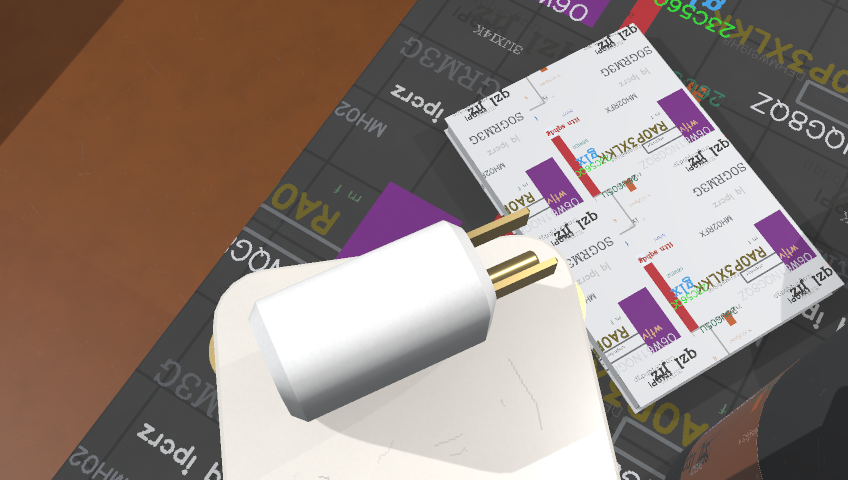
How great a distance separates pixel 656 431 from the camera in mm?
508

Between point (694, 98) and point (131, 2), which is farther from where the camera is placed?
point (131, 2)

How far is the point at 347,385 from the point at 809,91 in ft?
1.605

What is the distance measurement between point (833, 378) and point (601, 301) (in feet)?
0.769

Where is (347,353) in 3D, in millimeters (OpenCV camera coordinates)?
(-15, 22, 186)

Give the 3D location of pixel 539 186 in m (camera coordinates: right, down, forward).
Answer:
(0.066, -0.031, 0.549)

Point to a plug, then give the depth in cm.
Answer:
[386,314], 18.8 cm

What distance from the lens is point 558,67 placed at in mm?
581

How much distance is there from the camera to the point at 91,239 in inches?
56.51

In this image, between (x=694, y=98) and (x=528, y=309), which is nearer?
(x=528, y=309)

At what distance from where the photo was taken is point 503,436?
0.685 feet

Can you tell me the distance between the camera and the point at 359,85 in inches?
23.35

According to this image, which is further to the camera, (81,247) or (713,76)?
(81,247)

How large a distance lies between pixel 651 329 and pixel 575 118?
0.135 metres

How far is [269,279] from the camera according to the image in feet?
0.733

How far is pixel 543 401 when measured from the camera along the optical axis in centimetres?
21.2

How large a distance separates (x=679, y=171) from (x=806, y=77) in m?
0.118

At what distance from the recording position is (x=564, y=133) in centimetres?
56.3
